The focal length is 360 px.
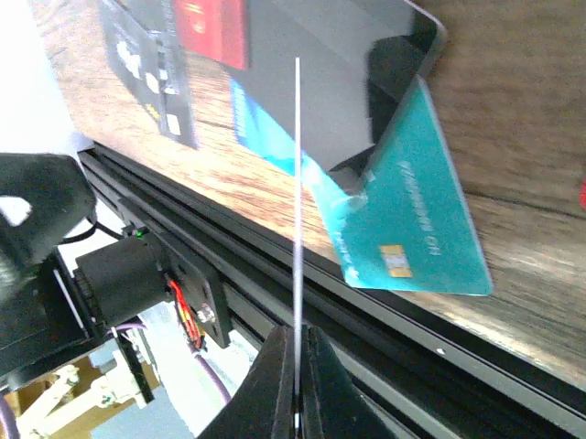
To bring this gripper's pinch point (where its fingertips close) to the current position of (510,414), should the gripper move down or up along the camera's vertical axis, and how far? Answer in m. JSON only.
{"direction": "down", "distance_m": 0.030}

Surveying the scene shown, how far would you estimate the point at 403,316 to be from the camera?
140mm

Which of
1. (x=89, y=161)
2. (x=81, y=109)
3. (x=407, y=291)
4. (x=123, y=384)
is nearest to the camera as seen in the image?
(x=407, y=291)

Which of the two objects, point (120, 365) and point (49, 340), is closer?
point (49, 340)

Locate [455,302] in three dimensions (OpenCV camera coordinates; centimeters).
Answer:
(4.6, 2.3, 10.0)

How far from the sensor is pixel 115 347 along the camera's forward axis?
1239 mm

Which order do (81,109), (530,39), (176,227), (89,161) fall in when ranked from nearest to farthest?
1. (530,39)
2. (176,227)
3. (81,109)
4. (89,161)

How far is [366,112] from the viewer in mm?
97

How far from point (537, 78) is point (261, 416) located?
0.252ft

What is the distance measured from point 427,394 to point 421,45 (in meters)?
0.116

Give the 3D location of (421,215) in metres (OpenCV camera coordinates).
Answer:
(0.035, -0.001, 0.097)

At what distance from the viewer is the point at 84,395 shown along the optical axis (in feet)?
3.654

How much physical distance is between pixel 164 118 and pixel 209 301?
0.123 metres

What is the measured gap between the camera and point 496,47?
0.227ft

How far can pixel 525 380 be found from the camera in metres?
0.110

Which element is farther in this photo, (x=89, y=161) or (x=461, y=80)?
(x=89, y=161)

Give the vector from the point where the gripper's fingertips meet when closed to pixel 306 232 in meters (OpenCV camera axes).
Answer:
(0.004, -0.029, 0.048)

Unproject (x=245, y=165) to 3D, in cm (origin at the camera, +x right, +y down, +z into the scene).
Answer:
(-2.0, -2.4, 15.9)

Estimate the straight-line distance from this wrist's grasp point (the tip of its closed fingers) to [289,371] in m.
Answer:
0.024

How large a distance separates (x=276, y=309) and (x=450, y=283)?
0.353ft

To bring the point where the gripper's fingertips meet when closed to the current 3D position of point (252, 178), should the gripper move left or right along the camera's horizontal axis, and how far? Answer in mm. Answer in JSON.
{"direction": "left", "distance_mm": 19}

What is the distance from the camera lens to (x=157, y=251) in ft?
0.937

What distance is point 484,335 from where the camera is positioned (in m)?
0.096

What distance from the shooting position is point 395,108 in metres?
0.090

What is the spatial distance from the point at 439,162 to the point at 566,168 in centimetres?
2.6

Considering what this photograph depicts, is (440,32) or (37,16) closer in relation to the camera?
(440,32)

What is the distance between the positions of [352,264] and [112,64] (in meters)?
0.226
